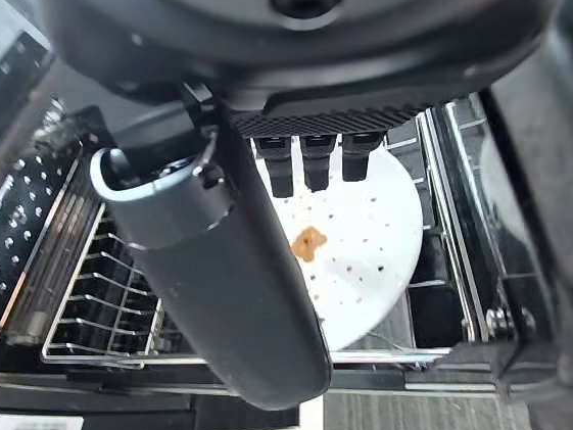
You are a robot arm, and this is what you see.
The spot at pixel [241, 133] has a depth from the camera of 7.1 centimetres.
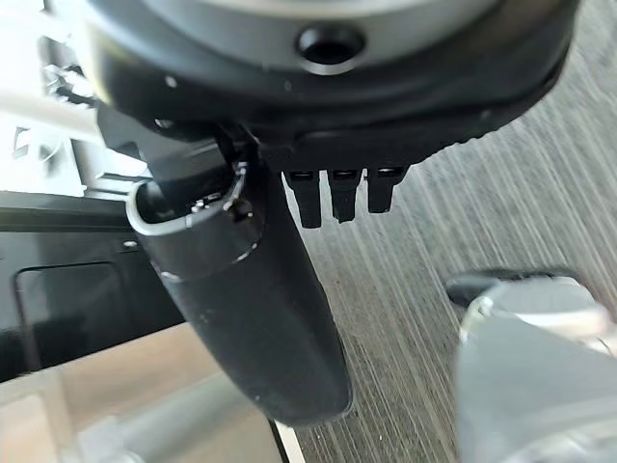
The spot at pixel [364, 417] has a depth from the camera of 65.6 centimetres.
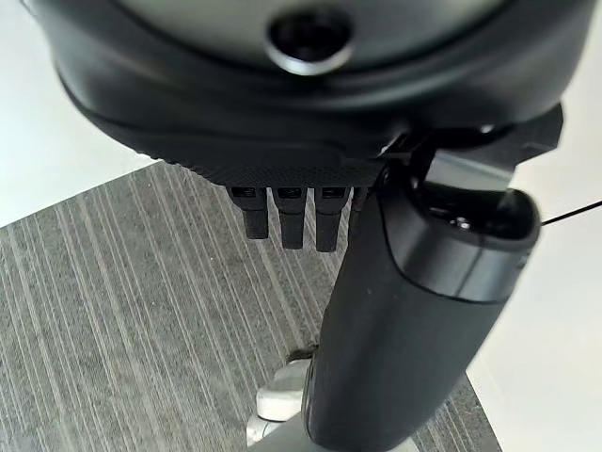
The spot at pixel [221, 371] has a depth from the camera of 51.7 centimetres.
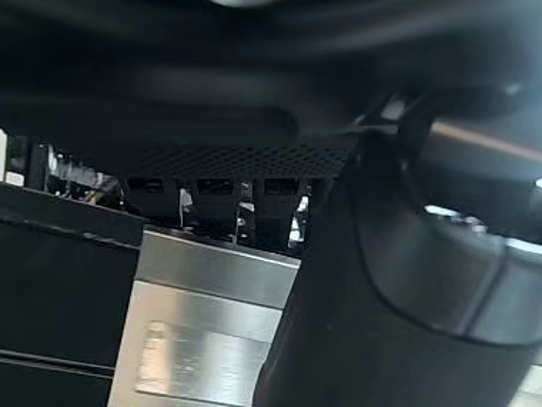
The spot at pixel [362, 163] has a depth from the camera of 6.3 centimetres.
